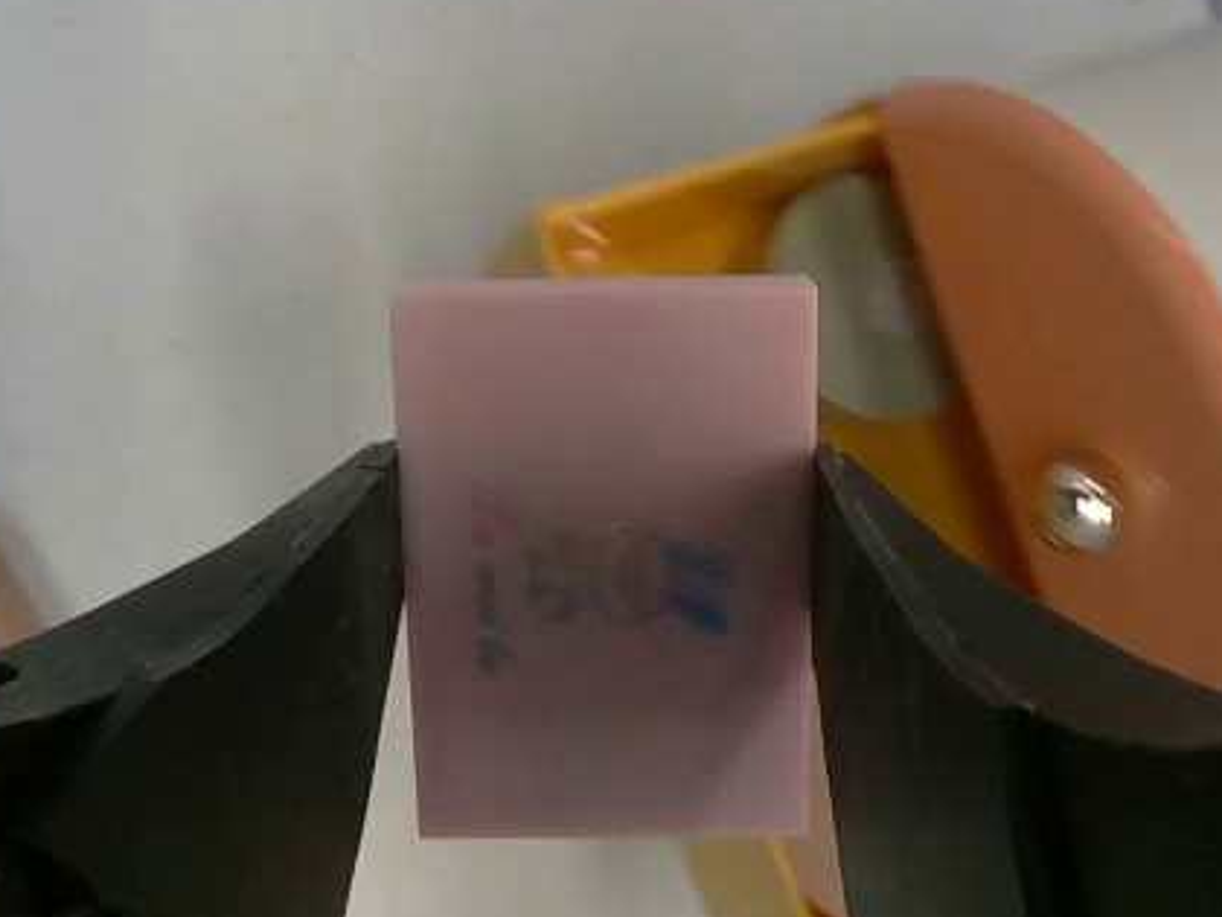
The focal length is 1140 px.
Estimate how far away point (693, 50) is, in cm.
48.2
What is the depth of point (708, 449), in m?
0.14
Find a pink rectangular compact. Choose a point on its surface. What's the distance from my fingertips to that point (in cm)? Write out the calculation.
Where the fingertips would meet: at (610, 476), depth ≈ 14.9 cm
Pink rectangular compact: at (609, 435), depth ≈ 13.5 cm
Forward = object depth - fingertip depth = 13.5 - 14.9 = -1.4 cm
Right of the fingertips ≈ 0.1 cm
Down from the fingertips ≈ -0.6 cm
Straight-line distance = √(forward² + right² + down²) = √((-1.4)² + 0.1² + (-0.6)²) = 1.5 cm
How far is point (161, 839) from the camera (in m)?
0.07
